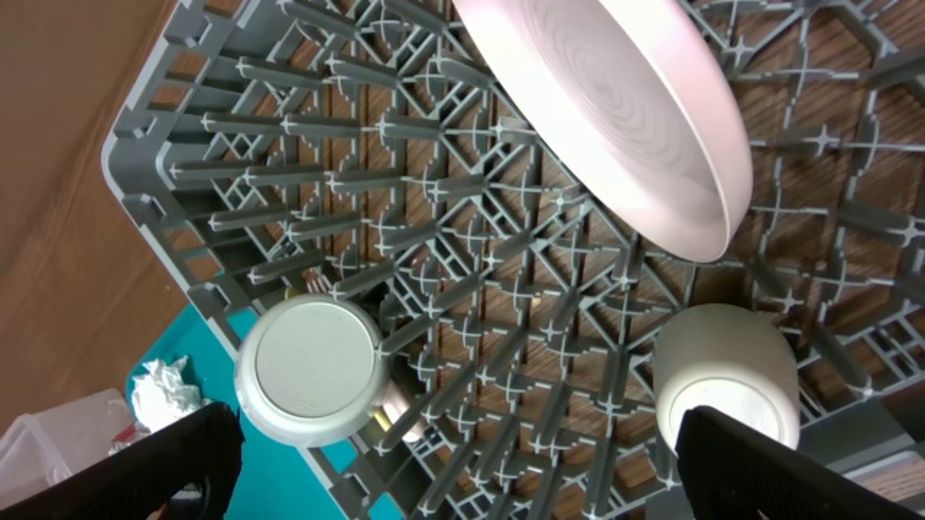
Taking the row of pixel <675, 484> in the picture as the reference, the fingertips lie above it.
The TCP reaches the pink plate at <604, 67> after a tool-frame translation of 8 cm to the right, 6 cm up and 21 cm forward.
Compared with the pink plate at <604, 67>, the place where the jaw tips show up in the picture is lower.
